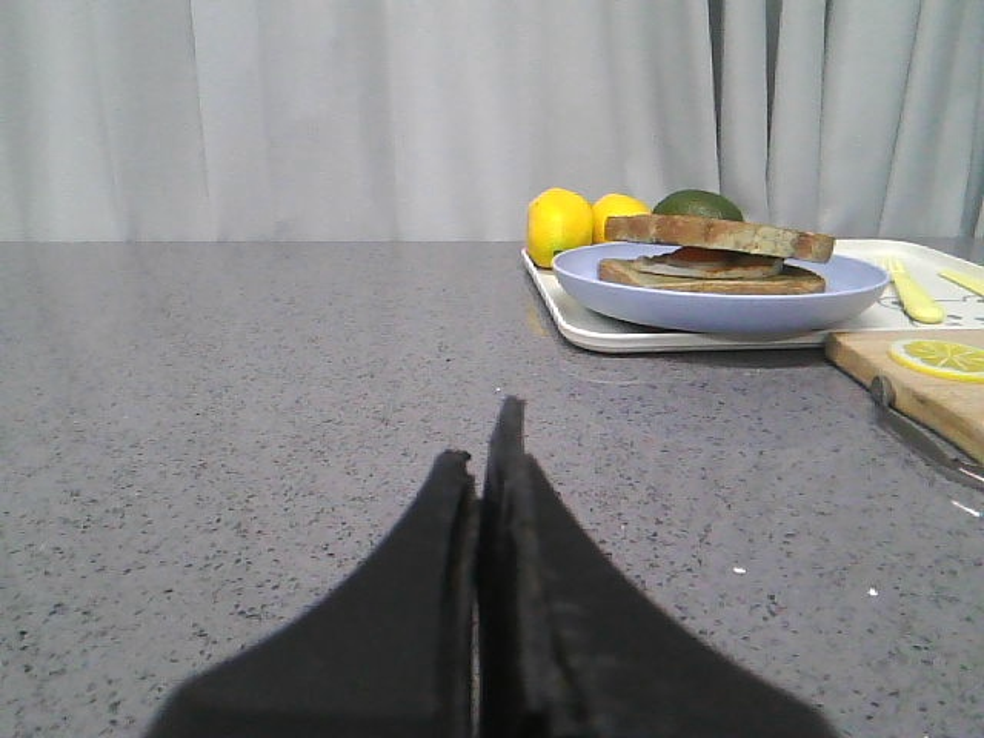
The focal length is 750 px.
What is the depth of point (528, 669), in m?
0.070
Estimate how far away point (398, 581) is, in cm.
8.0
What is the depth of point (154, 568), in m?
0.270
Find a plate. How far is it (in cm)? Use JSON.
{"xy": [777, 315], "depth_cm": 44.2}
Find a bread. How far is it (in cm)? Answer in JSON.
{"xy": [640, 229], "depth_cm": 50.3}
